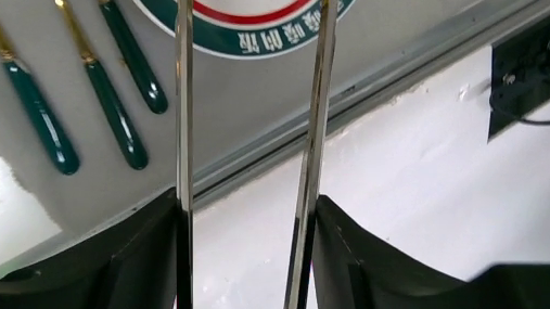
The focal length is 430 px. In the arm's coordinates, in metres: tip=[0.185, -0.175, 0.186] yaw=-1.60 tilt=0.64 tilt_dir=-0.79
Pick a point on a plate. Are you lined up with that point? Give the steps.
Plate: at (264, 1)
Where the gripper would land if lowered vertically: (142, 82)
Gap right in the picture ≈ 0.089 m
Gap up in the picture ≈ 0.048 m
Picture right, in the arm's axes = (cos(yaw), sin(yaw)) = (cos(-1.60), sin(-1.60)) = (-0.029, -1.000)
Picture up, in the arm's axes = (-sin(yaw), cos(yaw)) = (1.000, -0.029)
Move = gap right × picture right + gap up × picture up = 0.089 × (-0.029, -1.000) + 0.048 × (1.000, -0.029) = (0.045, -0.090) m
Goal = tip + move = (0.185, -0.175) + (0.045, -0.090) = (0.230, -0.265) m
Distance to move = √(0.045² + (-0.090)²) = 0.101 m
Lined up (within 0.02 m)? 0.101 ≥ 0.02, so no
